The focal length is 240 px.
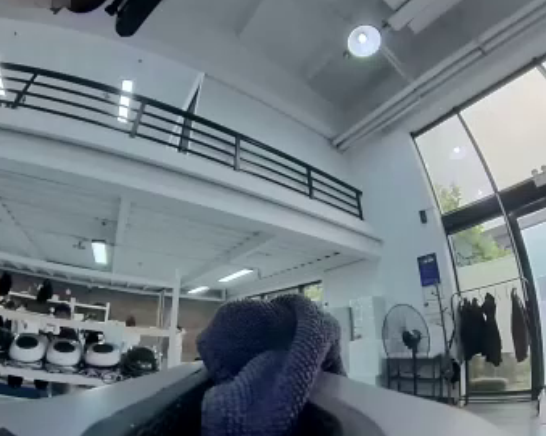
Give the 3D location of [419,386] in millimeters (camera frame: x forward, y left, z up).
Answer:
(2601, -2045, -2190)

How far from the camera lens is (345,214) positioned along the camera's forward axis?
11.443 feet

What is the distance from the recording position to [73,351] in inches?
51.83

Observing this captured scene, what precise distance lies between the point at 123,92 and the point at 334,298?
458.3 centimetres

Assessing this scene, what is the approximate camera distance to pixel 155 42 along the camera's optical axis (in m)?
2.87

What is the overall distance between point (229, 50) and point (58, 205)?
3571 millimetres

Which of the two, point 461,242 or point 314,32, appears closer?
point 461,242

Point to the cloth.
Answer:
(264, 375)

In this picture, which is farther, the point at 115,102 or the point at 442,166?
the point at 442,166

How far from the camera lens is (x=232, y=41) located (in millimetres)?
3807

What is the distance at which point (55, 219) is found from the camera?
2684 mm

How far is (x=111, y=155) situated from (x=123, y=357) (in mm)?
1769

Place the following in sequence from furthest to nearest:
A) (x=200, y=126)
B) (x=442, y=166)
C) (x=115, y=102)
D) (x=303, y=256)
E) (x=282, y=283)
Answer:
1. (x=282, y=283)
2. (x=303, y=256)
3. (x=442, y=166)
4. (x=200, y=126)
5. (x=115, y=102)

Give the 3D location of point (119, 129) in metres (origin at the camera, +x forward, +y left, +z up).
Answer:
(2.215, 1.586, 0.979)

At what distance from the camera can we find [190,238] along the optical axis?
357.9cm

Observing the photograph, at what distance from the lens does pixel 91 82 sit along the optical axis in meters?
2.09

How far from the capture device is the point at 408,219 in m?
3.73

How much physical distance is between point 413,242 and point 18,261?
184.00 inches
